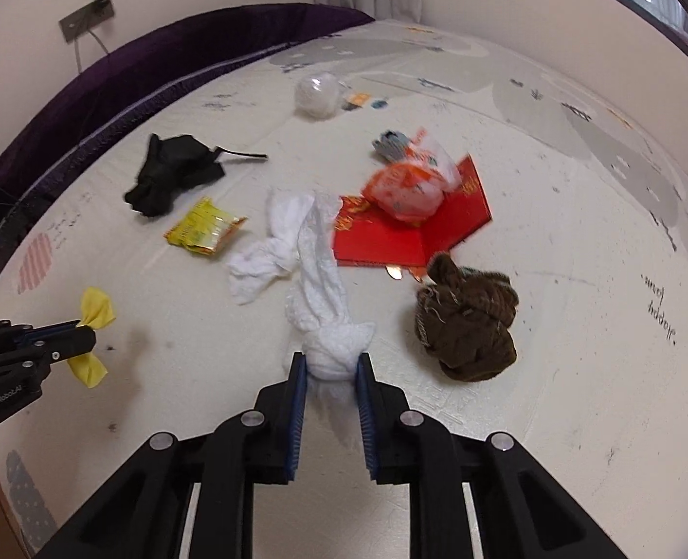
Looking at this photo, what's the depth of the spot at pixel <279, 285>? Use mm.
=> About 255 millimetres.
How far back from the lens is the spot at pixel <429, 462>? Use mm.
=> About 61 millimetres.
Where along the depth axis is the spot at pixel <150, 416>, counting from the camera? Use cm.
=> About 19.3 centimetres.
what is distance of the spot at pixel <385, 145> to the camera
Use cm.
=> About 31.4 centimetres.
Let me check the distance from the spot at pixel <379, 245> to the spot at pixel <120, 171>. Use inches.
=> About 17.3 inches.
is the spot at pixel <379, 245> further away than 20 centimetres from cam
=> Yes.
